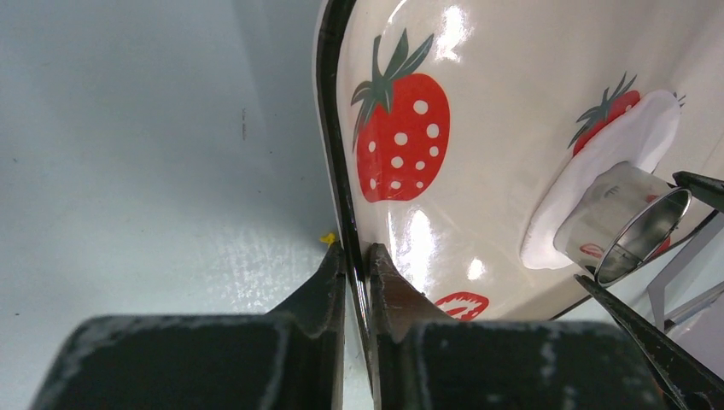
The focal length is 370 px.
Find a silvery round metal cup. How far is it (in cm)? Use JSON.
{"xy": [624, 218], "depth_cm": 19.2}
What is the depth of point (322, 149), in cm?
12.1
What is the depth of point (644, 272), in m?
0.389
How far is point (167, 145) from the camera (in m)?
0.098
